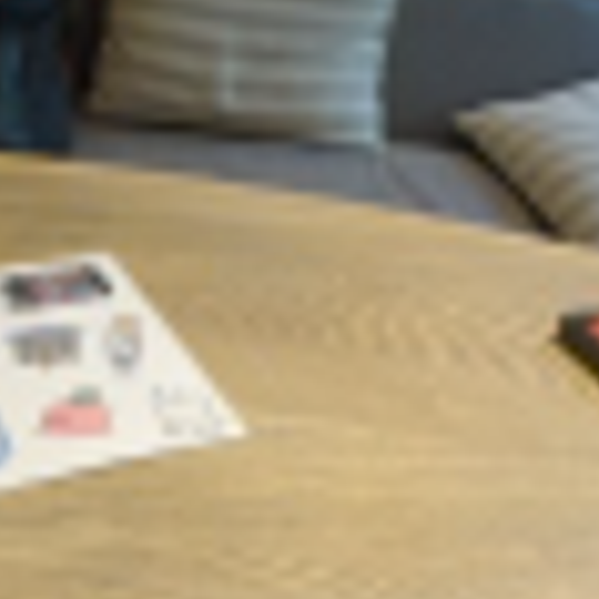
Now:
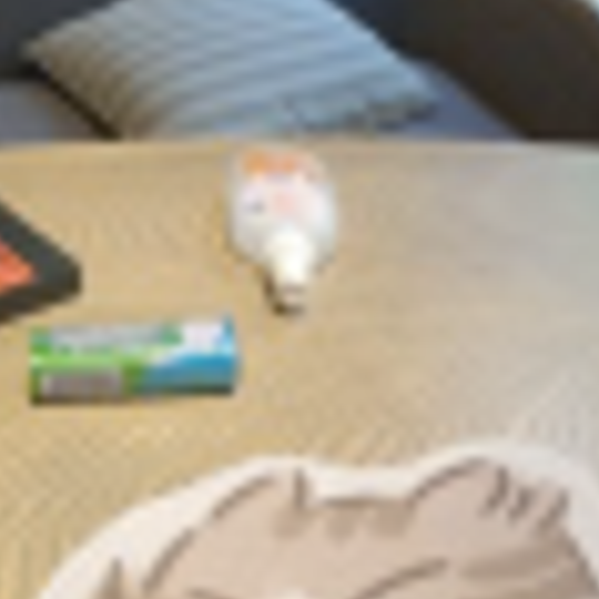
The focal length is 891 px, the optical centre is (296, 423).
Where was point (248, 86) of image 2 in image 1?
out of view
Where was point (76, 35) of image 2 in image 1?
[517, 119]
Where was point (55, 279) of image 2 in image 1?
out of view
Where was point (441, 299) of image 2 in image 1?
out of view
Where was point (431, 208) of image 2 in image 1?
out of view
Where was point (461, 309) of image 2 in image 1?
out of view
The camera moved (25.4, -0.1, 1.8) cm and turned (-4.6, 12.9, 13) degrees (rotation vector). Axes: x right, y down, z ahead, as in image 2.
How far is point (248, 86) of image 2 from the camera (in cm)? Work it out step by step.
In image 1: out of view, so can't triangulate
Depth ≈ 112.7 cm
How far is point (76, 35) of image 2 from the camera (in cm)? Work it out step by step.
In image 1: (517, 119)
Lens distortion: too large to triangulate
Depth ≈ 122.4 cm
